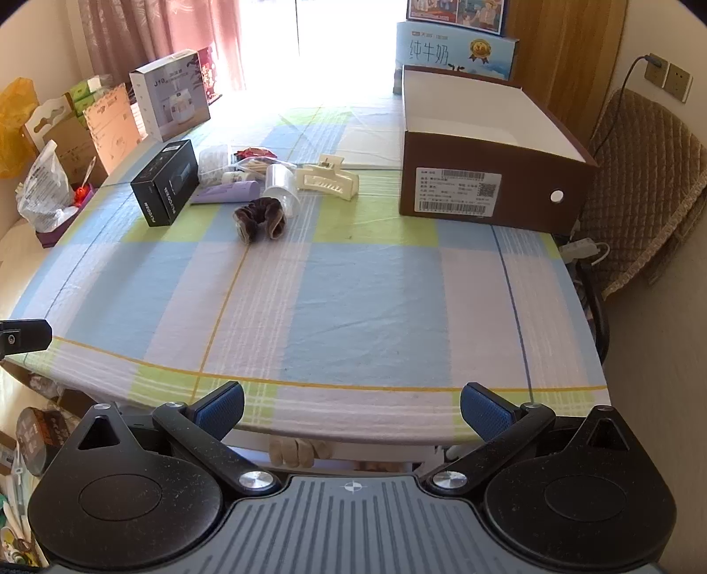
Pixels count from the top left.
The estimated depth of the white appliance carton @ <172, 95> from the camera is 52 cm.
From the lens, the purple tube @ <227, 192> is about 42 cm away.
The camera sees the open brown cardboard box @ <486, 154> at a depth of 31 cm.
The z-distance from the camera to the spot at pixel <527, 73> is 64 cm.
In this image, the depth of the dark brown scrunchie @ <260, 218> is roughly 36 cm.
